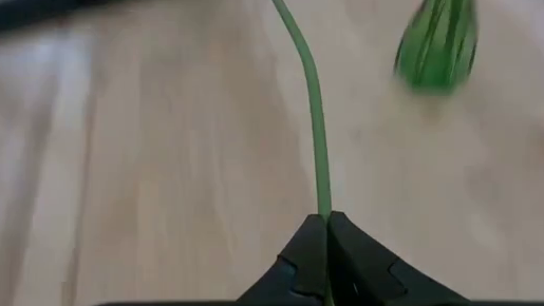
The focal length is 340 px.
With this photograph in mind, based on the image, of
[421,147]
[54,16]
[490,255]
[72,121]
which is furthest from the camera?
[54,16]

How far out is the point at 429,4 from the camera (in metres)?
0.26

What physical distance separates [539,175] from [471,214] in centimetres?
5.9

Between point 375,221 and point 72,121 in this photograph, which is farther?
point 72,121

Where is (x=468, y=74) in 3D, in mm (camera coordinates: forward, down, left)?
(286, -68, -169)

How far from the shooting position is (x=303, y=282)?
62 mm

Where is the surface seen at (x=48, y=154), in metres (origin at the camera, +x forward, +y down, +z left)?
(0.328, 0.002, 0.206)

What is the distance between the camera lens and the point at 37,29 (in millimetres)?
459

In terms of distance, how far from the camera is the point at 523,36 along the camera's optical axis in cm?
30.0

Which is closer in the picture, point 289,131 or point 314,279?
point 314,279

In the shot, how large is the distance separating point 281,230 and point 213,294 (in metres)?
0.06

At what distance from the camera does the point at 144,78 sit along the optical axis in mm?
364

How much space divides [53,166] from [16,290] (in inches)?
4.30

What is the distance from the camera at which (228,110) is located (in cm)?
31.7

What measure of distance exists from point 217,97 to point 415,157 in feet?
0.61

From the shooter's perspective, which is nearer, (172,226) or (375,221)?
(375,221)

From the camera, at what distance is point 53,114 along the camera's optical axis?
359 millimetres

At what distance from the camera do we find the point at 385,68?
1.015ft

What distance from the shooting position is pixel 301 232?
89 millimetres

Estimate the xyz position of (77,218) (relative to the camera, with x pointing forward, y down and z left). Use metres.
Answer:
(0.281, 0.053, 0.155)

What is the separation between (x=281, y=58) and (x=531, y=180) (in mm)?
236

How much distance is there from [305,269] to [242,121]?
24.5cm

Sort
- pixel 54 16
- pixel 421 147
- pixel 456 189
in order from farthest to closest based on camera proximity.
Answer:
pixel 54 16 → pixel 421 147 → pixel 456 189
